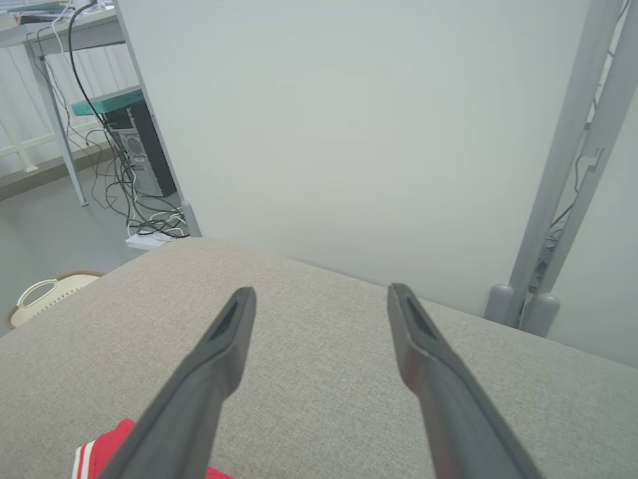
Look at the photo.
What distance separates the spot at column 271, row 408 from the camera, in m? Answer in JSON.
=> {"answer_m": 0.278}
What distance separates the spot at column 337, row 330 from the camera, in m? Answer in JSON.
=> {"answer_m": 0.359}
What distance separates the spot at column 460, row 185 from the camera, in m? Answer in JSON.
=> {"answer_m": 0.560}
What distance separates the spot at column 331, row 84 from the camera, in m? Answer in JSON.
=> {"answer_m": 0.608}
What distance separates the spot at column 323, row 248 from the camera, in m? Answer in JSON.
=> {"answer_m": 0.807}
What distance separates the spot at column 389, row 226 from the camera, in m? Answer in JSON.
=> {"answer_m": 0.672}
